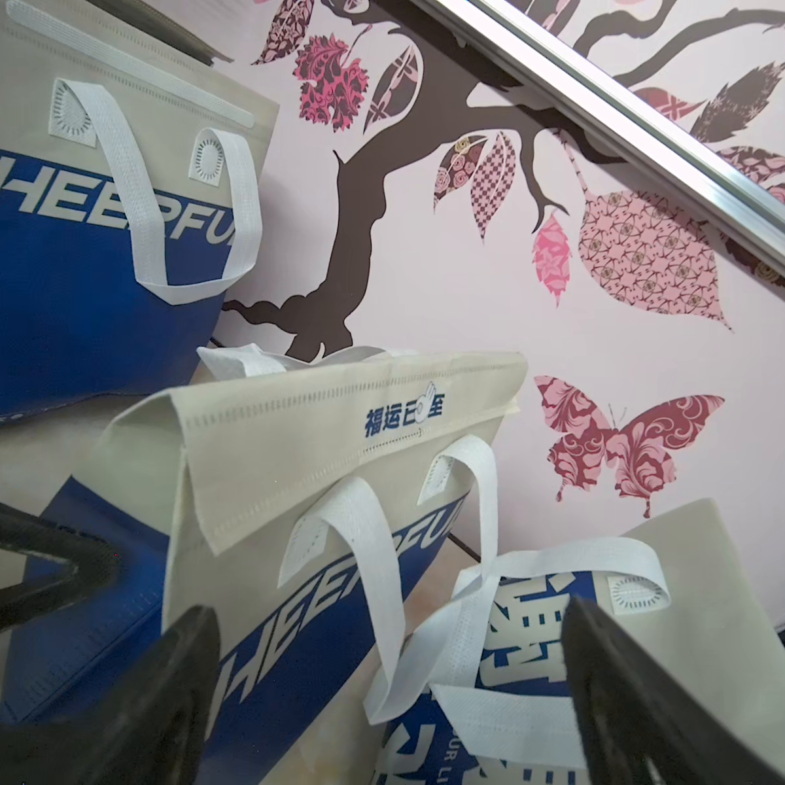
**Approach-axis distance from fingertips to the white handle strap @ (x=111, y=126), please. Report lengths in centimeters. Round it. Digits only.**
24

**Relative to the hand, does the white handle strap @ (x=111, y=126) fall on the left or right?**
left

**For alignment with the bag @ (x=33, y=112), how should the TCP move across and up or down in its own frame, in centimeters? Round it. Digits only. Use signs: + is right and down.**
[-21, -10]

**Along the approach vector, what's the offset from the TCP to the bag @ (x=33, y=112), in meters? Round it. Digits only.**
0.22

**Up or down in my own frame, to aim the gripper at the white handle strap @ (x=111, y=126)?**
up

